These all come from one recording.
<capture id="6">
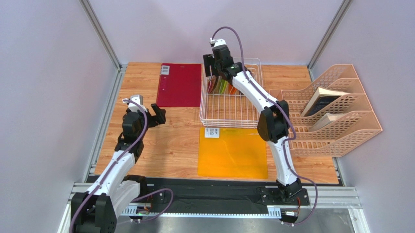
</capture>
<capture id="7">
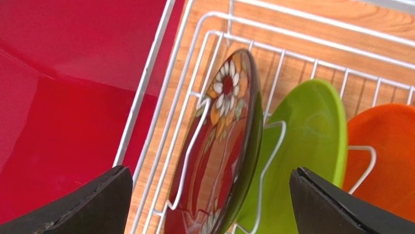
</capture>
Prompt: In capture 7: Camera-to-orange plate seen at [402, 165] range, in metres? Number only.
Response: 0.210

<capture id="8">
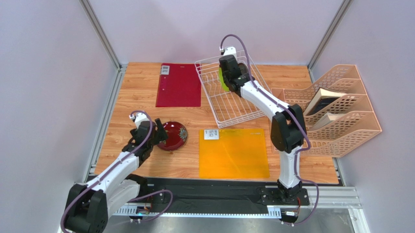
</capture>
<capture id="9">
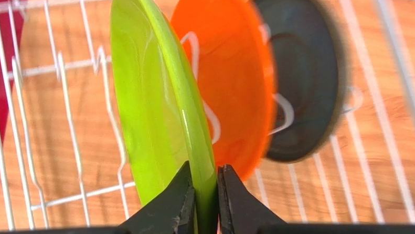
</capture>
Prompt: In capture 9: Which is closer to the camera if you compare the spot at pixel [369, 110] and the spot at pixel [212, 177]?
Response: spot at pixel [212, 177]

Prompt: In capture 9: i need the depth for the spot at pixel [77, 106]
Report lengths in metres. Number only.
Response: 0.308

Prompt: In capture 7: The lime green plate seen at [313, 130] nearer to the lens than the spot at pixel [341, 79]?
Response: yep

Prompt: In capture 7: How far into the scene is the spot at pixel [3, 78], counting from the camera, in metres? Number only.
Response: 0.340

